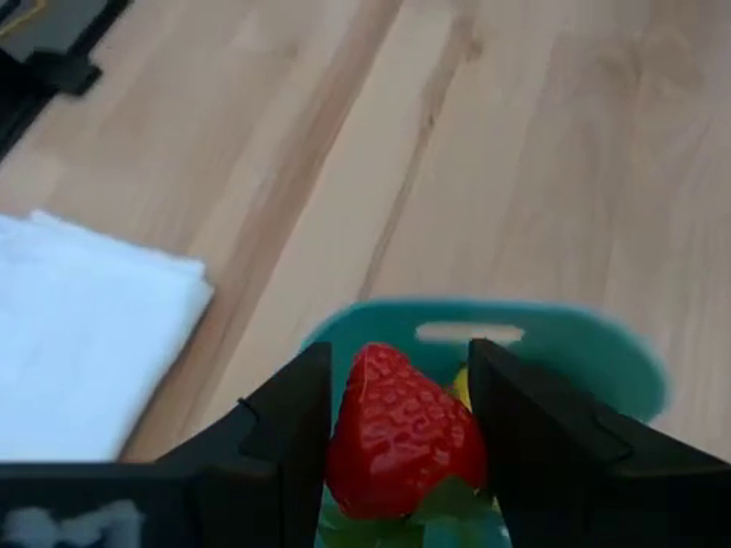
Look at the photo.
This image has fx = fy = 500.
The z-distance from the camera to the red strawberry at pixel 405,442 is 8.4 cm.
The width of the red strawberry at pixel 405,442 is 2.5 cm.
